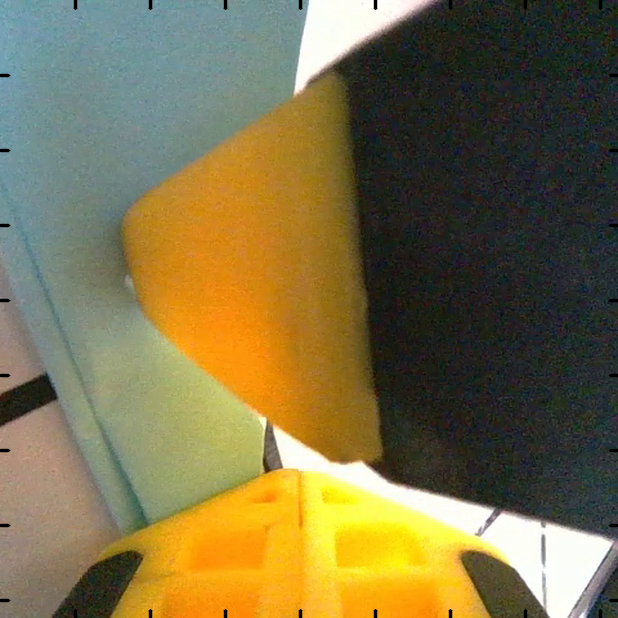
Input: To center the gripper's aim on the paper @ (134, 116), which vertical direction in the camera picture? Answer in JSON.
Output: {"result": "up"}
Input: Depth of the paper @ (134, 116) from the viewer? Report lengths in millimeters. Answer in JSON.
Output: {"result_mm": 65}
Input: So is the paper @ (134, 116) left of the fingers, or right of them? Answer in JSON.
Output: {"result": "left"}
